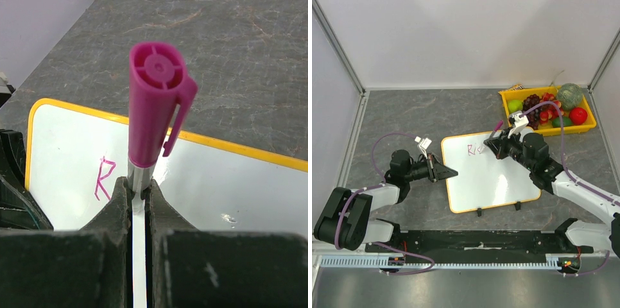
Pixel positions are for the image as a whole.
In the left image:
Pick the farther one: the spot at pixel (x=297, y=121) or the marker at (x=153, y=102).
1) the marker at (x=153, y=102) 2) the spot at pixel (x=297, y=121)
2)

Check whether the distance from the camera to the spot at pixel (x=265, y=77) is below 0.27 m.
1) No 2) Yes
1)

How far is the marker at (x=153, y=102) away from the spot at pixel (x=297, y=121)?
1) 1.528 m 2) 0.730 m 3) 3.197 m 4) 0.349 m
4)

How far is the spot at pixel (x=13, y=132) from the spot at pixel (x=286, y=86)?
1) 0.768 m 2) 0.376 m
2)

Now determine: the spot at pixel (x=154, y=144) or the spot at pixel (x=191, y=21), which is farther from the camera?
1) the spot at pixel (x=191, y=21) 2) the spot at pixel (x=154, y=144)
1)

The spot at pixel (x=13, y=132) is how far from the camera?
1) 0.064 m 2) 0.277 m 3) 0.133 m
2)

